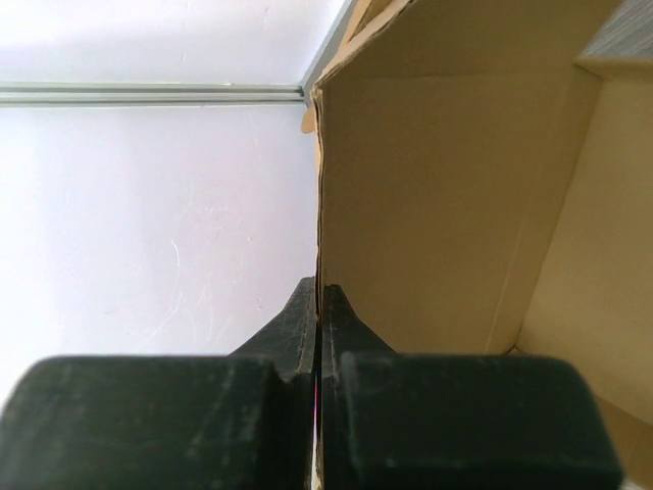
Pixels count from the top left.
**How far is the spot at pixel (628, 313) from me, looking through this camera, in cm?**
28.8 centimeters

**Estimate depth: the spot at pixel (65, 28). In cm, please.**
57.8 centimeters

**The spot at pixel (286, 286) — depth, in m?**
0.766 meters

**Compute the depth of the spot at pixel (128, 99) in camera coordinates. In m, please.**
0.728 meters

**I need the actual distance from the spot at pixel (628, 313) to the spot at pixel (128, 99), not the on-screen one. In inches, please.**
31.4 inches

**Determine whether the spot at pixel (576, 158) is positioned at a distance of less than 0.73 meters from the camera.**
Yes

